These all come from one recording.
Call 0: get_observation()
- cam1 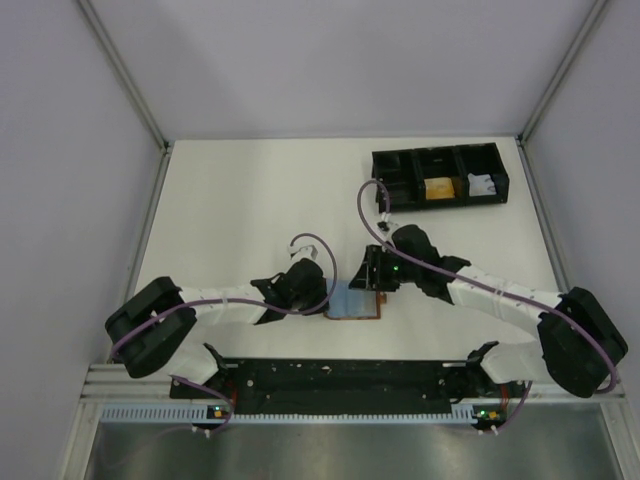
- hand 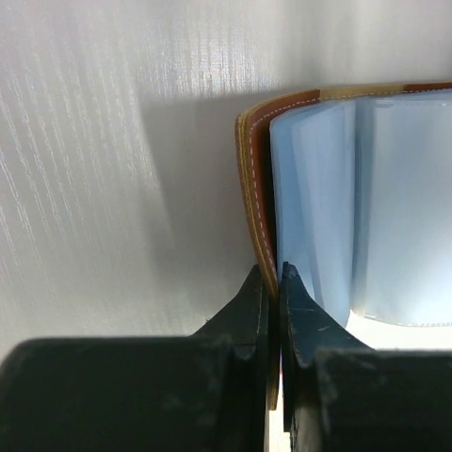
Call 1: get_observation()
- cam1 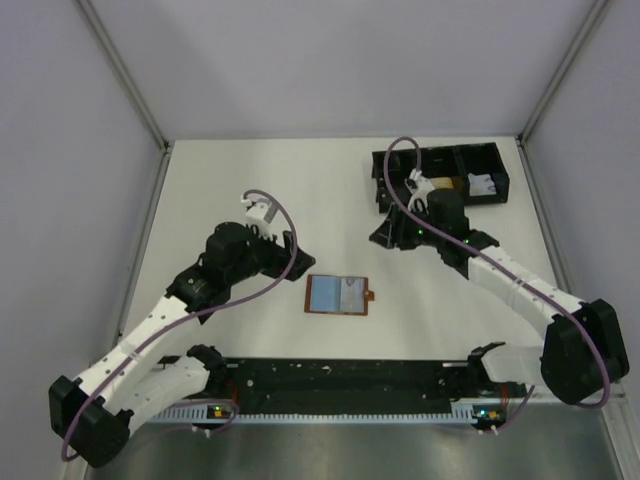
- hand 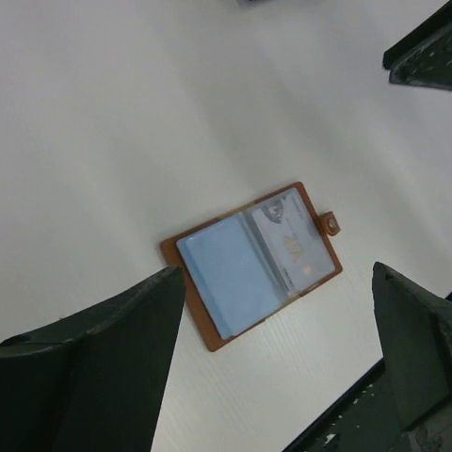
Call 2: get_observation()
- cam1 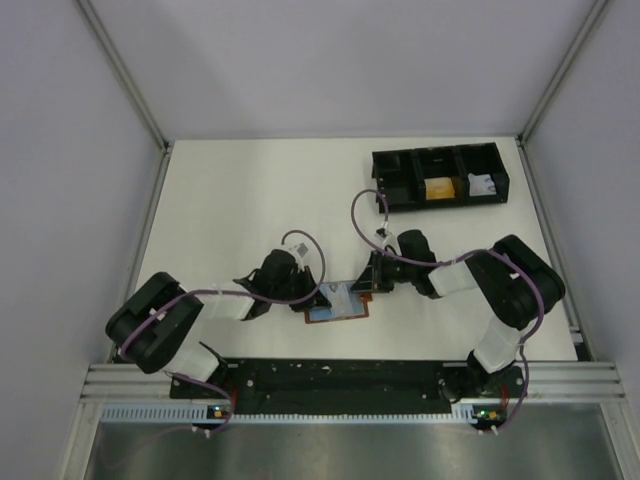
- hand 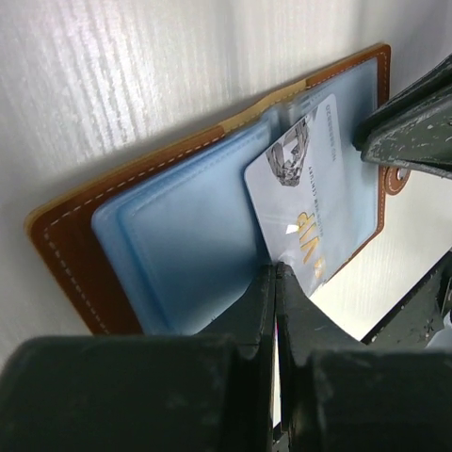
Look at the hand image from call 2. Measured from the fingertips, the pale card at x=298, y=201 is 31 millimeters away.
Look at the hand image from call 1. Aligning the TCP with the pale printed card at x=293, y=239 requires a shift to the right.
